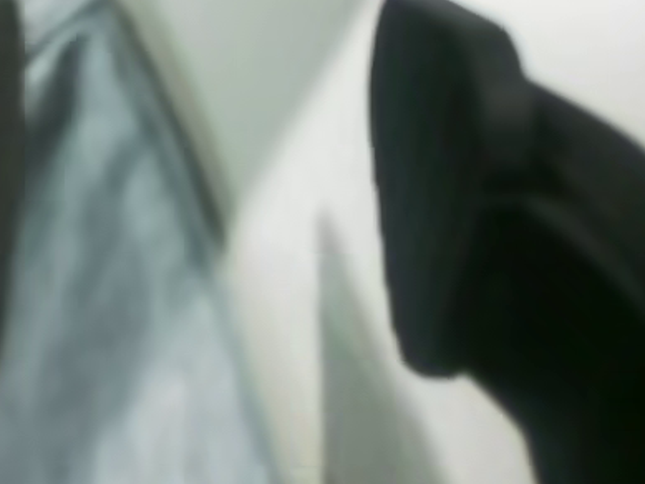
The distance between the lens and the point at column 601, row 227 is 8 centimeters.
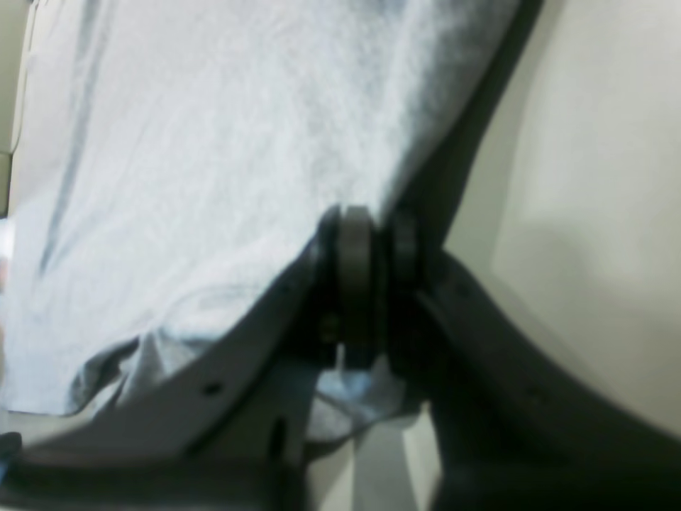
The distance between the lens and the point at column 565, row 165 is 10 centimeters.
